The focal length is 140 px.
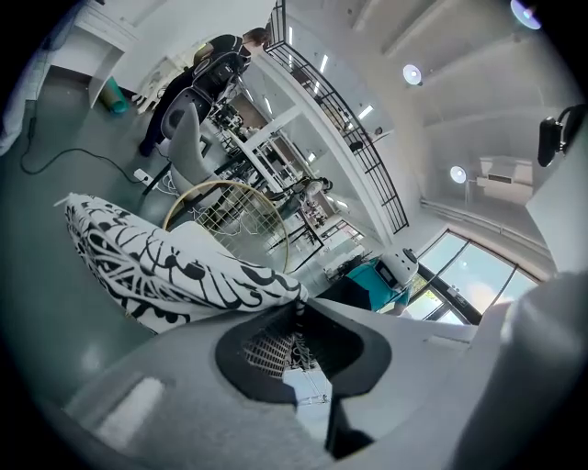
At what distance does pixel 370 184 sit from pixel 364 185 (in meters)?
0.204

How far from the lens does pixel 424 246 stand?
338.9 cm

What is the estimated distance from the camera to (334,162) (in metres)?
3.709

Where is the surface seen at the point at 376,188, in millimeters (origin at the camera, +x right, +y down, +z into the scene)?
(2548, -1411, 3908)

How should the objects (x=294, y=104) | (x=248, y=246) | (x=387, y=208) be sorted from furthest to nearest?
(x=387, y=208)
(x=294, y=104)
(x=248, y=246)

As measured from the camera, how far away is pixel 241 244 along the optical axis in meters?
1.574

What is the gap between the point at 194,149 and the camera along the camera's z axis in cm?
44.0

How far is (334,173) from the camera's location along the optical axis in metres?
4.238

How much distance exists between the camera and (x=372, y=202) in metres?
3.855

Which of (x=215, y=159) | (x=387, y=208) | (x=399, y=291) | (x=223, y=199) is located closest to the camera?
(x=223, y=199)

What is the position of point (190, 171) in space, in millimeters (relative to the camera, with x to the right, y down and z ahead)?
(-460, -274, 496)

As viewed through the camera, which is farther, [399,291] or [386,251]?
[386,251]

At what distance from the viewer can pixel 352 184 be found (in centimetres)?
369.4

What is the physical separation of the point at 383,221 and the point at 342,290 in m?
3.900

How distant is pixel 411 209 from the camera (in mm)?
4272

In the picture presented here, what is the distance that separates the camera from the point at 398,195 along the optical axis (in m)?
3.960

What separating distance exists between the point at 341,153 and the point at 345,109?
1.626 metres

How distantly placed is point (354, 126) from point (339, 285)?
4455 mm

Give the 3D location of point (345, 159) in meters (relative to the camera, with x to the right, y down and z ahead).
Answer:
(1.398, -2.055, 3.453)

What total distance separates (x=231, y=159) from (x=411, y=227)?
18.718 ft

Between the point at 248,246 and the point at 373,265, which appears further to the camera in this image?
the point at 248,246

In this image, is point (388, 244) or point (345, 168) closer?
point (345, 168)

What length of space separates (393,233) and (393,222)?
0.448 m
